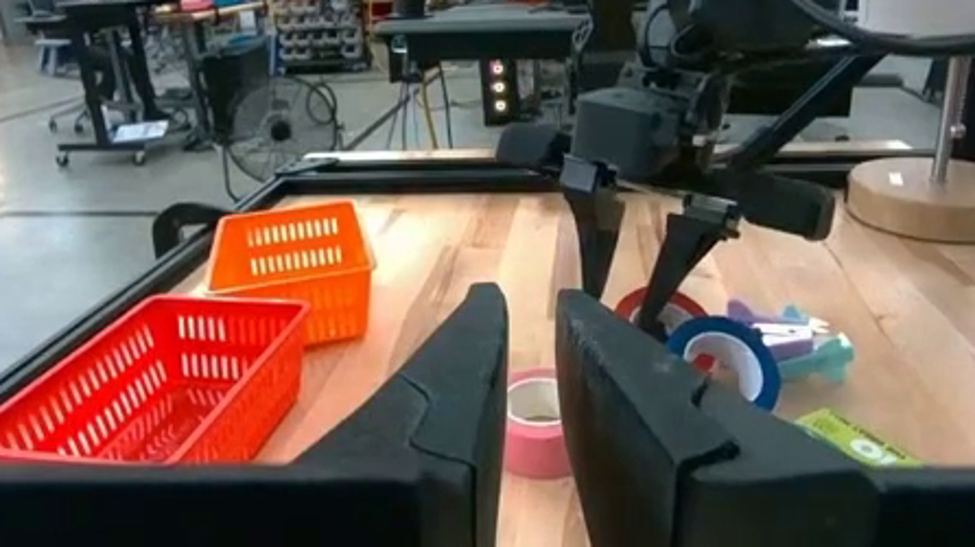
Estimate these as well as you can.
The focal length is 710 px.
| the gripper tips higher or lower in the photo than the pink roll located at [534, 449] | higher |
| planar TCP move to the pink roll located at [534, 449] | right by 1 inch, down by 8 inches |
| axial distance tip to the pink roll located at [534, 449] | 9 inches |
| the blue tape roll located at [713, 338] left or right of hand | right |
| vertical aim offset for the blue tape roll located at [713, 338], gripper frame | down by 6 inches |
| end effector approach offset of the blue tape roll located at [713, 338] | 10 inches |
